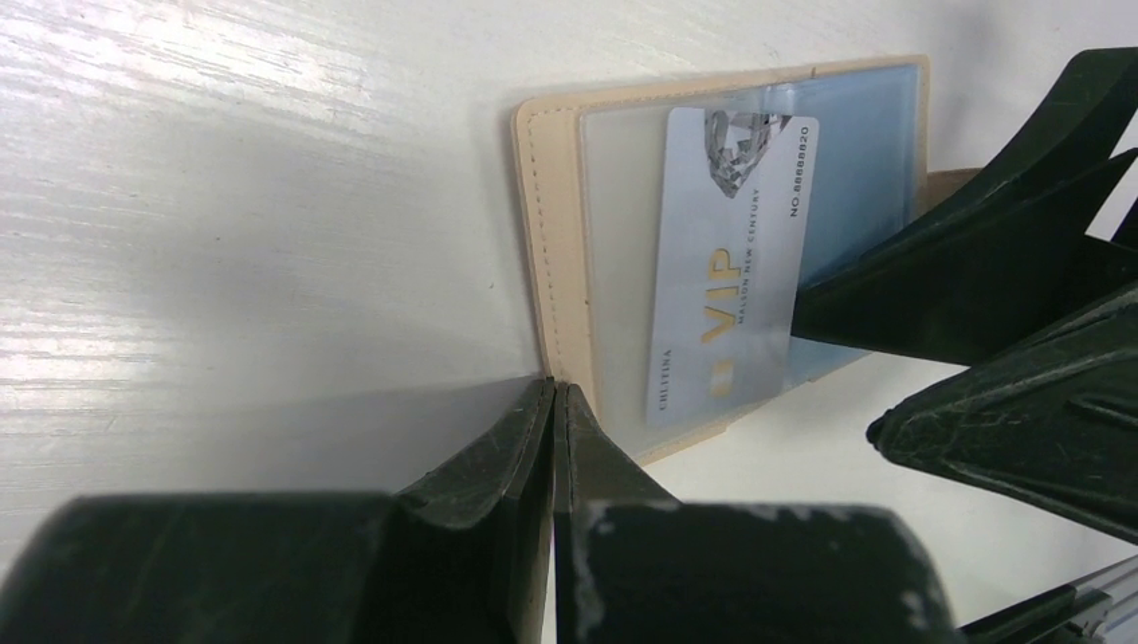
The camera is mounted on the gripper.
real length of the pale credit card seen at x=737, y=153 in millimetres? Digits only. 89
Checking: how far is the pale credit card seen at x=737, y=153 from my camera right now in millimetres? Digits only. 160
